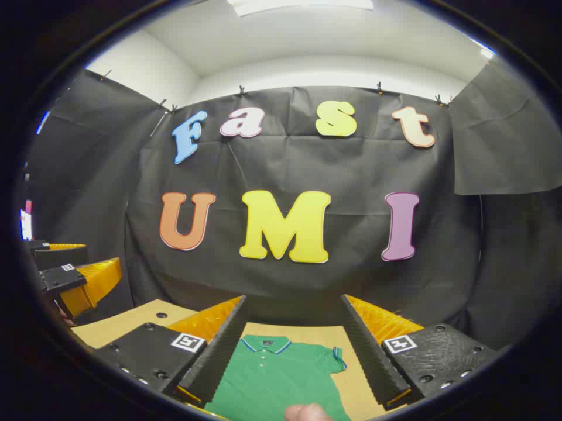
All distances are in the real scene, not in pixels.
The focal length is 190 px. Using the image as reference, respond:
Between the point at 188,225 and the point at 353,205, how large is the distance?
2.383 feet

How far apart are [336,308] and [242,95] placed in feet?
4.709

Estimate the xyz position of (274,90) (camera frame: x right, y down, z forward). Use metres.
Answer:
(-0.060, -0.846, 0.941)

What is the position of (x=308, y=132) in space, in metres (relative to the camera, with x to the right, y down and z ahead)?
(0.132, -0.446, 0.858)

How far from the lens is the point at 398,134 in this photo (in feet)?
2.570

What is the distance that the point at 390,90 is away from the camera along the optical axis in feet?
2.966

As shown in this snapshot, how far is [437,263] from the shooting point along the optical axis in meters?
0.595

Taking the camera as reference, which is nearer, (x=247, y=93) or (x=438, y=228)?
(x=438, y=228)

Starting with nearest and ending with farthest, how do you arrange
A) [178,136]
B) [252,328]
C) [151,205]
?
[252,328]
[151,205]
[178,136]

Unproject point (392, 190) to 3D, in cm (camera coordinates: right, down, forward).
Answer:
(48.3, -10.4, 70.9)

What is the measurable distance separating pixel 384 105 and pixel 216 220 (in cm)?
120.5

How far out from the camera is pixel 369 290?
0.651 m

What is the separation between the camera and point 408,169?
0.721m

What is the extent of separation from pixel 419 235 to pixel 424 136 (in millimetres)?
647

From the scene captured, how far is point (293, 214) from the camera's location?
0.741 metres

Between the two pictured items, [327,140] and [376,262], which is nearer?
[376,262]

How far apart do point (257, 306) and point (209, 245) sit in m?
0.356

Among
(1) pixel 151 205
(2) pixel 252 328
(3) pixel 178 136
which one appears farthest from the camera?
(3) pixel 178 136

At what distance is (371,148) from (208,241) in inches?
35.26

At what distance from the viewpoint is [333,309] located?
660 mm

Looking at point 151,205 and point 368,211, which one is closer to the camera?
point 368,211

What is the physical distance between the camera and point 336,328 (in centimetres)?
64.5

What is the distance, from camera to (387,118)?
0.822 metres
